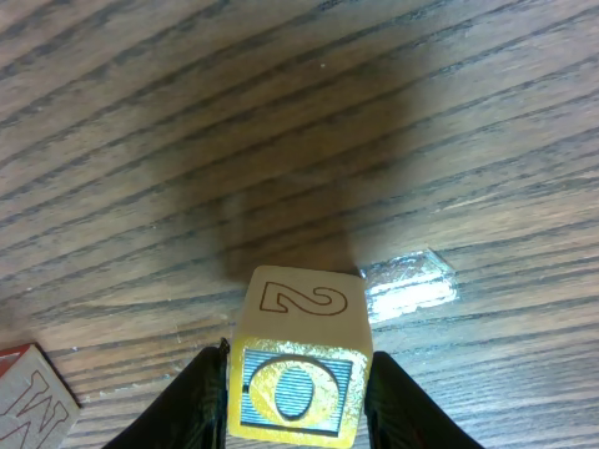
How much should the end effector move right or left, up or down, and forward or back to get to the pale wooden cube at 302,343 (cm)?

The fingertips need to go 0.0 centimeters left, 1.2 centimeters up and 0.4 centimeters back.

